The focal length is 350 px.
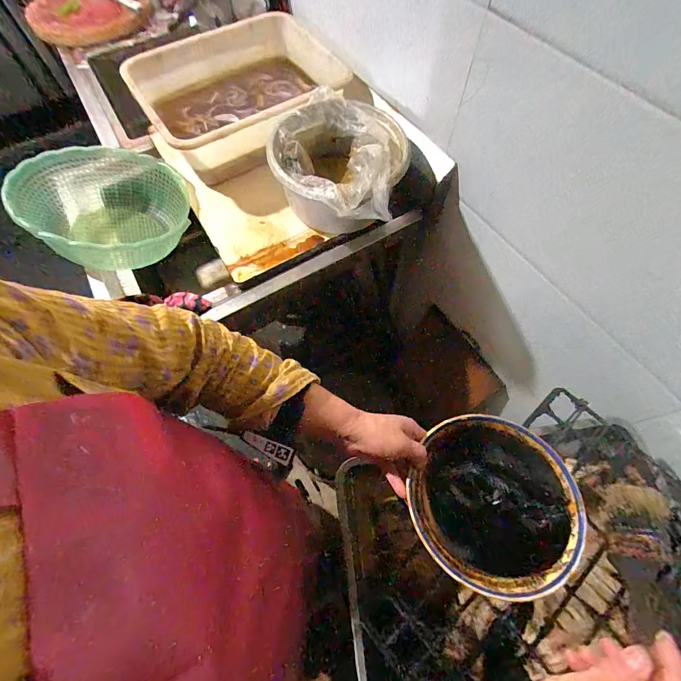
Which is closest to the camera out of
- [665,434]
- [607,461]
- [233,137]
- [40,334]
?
[40,334]

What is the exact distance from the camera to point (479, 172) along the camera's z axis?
0.712 m

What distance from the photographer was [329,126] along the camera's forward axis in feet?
2.456

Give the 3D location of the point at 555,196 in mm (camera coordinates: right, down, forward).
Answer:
(428, -288, 701)

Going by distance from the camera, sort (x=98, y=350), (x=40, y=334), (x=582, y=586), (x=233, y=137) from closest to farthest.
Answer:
(x=40, y=334) → (x=98, y=350) → (x=582, y=586) → (x=233, y=137)

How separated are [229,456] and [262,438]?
0.146 feet

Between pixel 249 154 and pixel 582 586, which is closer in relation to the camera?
pixel 582 586

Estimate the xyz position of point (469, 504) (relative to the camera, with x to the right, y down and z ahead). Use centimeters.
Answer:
(16.1, 20.5, 45.1)

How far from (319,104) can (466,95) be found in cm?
29.1

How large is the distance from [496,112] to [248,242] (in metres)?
0.541

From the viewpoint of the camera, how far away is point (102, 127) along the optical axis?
90.7 centimetres

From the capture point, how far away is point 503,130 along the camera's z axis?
0.651m

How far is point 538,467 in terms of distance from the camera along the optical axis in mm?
450

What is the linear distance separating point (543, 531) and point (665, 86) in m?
0.692

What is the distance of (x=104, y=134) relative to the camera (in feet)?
2.991

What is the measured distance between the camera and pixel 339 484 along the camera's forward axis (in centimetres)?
55.8

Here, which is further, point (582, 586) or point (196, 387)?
point (582, 586)

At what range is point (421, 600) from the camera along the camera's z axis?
19.80 inches

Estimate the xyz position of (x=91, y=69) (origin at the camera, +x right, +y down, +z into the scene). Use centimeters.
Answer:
(-77.4, -84.0, 106.2)

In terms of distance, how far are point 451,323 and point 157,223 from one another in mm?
789

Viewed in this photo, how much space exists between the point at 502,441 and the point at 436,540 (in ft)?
0.488

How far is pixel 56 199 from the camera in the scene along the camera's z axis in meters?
0.757

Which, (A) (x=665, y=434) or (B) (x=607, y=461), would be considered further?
(A) (x=665, y=434)
